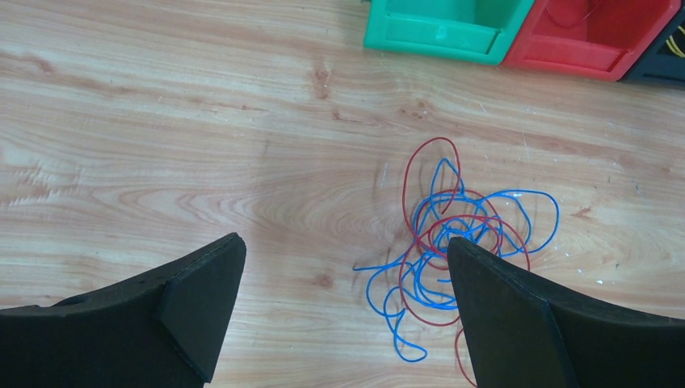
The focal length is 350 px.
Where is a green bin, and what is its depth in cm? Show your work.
Position in the image: (464, 30)
Edge pixels: (366, 32), (517, 32)
Size in pixels = 517 - 366 = 151 px
True size: about 12.1 cm
Distance = focal length * true size / size in pixels = 350 * 12.1 / 151 = 28.0 cm
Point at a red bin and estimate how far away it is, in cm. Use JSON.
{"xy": [607, 34], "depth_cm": 31.9}
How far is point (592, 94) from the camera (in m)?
0.347
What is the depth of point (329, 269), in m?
0.297
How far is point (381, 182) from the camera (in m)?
0.306
